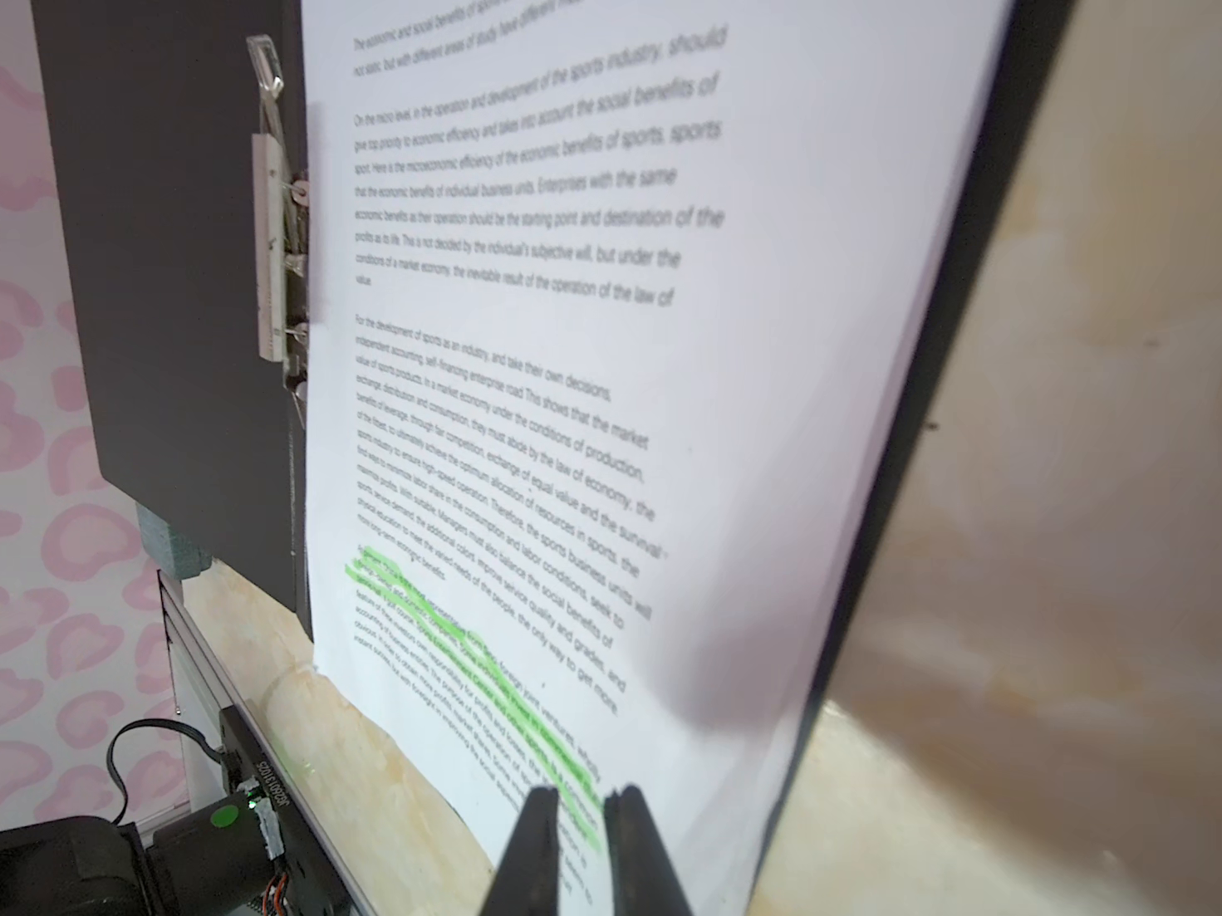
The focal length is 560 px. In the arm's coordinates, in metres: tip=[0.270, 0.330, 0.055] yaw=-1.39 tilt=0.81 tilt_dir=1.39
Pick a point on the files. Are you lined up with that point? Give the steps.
Files: at (650, 345)
Spot straight below the gripper: (700, 717)
Gap right in the image ~ -0.014 m
Gap up in the image ~ 0.075 m
Image right, in the arm's axes = (cos(yaw), sin(yaw)) = (cos(-1.39), sin(-1.39)) = (0.180, -0.984)
Image up, in the arm's axes = (-sin(yaw), cos(yaw)) = (0.984, 0.180)
Move = gap right * image right + gap up * image up = -0.014 * (0.180, -0.984) + 0.075 * (0.984, 0.180) = (0.071, 0.027) m
Goal = tip + move = (0.270, 0.330) + (0.071, 0.027) = (0.341, 0.357) m
Length of the move = sqrt(0.071**2 + 0.027**2) = 0.076 m
Lined up (within 0.02 m)? 0.076 >= 0.02, so no
